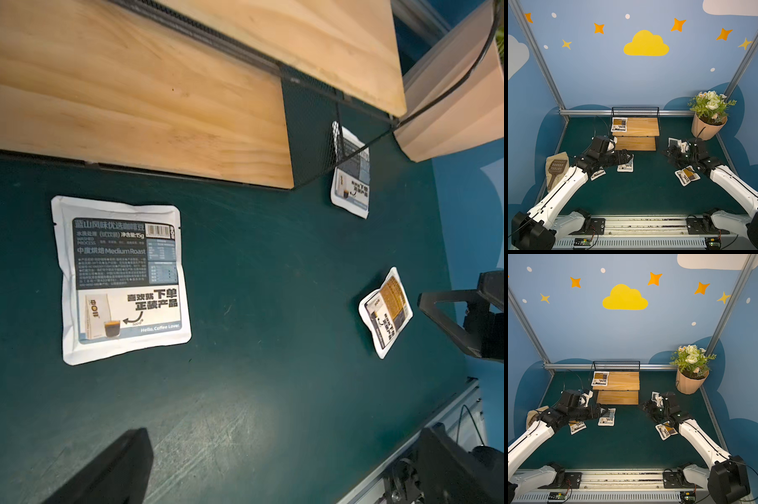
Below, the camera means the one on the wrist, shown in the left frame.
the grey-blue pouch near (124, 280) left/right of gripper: left
